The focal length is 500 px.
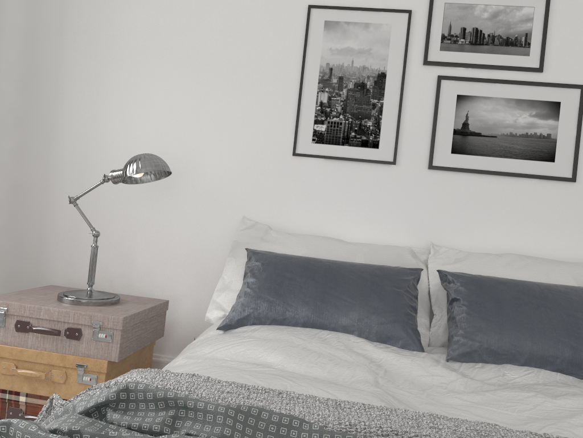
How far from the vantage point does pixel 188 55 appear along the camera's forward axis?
2.79 meters

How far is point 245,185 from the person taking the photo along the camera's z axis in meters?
2.74

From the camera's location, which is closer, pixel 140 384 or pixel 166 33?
pixel 140 384

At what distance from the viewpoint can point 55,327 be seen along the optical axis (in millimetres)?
2100

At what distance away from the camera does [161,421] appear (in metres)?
1.01

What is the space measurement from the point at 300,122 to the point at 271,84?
0.87 feet

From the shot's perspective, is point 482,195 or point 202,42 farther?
point 202,42

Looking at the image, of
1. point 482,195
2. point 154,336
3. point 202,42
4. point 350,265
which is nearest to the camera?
point 350,265

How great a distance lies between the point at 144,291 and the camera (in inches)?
110

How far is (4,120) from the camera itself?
2.92 m

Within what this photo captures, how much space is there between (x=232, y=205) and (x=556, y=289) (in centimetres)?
160

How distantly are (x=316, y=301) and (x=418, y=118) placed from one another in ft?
3.90

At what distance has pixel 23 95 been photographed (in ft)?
9.56

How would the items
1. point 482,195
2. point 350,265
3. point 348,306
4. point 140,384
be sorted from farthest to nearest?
point 482,195 > point 350,265 > point 348,306 > point 140,384

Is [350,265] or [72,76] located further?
[72,76]

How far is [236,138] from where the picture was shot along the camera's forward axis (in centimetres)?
275

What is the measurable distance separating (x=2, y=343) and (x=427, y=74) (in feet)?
7.75

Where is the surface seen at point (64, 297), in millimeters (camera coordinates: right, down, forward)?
(-997, 344, 2219)

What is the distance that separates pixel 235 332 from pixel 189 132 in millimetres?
1266

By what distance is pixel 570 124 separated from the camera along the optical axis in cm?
253

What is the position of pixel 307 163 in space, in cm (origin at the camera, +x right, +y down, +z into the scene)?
(8, -30, 270)

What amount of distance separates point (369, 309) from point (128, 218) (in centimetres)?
151

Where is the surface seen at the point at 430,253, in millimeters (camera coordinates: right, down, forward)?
(687, 170, 2491)
